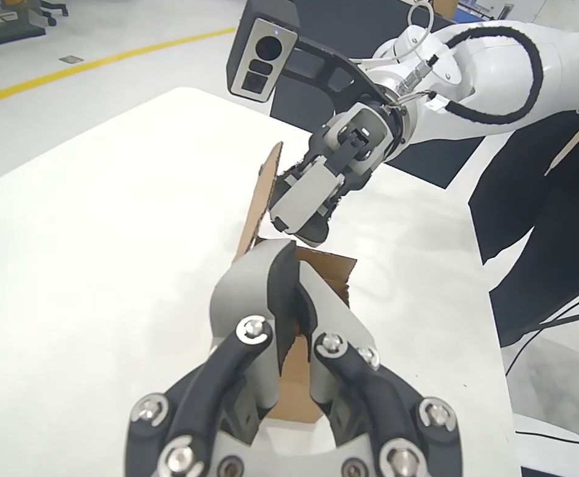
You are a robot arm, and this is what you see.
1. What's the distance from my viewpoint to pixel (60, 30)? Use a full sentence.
The camera sees pixel (60, 30) at a depth of 92.0 inches.
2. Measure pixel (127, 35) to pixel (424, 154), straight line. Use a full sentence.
The real-world distance between pixel (127, 35) and pixel (424, 154) is approximately 111.6 inches.
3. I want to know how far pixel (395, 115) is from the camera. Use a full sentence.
The distance from the camera to pixel (395, 115) comes out to 10.0 inches.
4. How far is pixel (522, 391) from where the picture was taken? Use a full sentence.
As far as I can tell, pixel (522, 391) is 42.8 inches from the camera.
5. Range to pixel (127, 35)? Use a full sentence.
The depth of pixel (127, 35) is 102.1 inches.
